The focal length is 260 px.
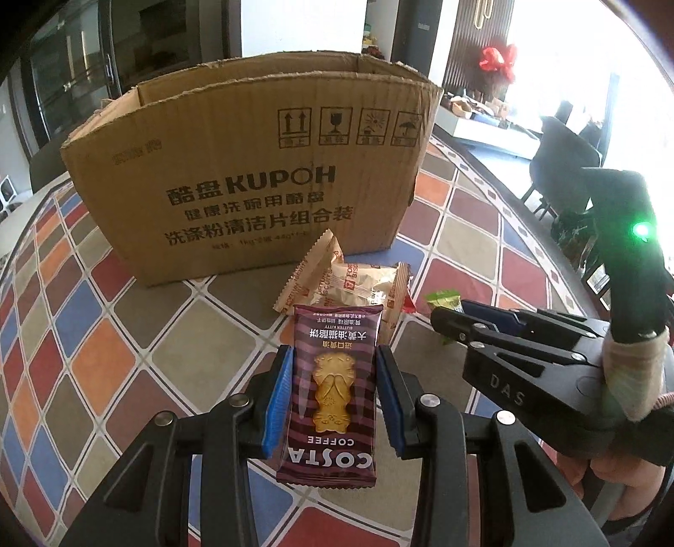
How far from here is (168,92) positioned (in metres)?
0.165

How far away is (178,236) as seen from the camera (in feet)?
0.502

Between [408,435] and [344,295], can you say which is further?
[344,295]

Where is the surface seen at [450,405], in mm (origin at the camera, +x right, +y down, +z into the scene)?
(37, 42, 70)

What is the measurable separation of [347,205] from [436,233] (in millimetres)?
125

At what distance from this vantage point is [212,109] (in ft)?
0.312

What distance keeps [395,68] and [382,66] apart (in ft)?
0.089

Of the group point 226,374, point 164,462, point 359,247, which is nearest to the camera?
point 164,462

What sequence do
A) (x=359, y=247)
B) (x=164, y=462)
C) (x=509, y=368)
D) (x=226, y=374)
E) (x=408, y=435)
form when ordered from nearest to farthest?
1. (x=164, y=462)
2. (x=408, y=435)
3. (x=509, y=368)
4. (x=226, y=374)
5. (x=359, y=247)

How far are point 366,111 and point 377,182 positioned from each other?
0.051m

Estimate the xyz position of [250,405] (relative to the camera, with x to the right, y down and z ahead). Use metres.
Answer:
(-0.028, 0.042, 0.072)

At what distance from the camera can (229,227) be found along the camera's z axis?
160 millimetres

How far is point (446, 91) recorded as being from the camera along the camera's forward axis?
5.954 feet

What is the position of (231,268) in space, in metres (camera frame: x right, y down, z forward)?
(-0.085, -0.004, 0.197)

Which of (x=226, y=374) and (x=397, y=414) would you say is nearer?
(x=397, y=414)

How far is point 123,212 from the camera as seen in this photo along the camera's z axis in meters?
0.120

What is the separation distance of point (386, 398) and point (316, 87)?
0.138 m

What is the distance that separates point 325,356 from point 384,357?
1.04 inches

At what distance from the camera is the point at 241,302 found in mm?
189

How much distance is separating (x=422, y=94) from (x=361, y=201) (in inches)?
3.23

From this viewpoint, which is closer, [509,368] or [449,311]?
[509,368]

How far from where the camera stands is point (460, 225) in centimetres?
26.5

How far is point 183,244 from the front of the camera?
161 mm
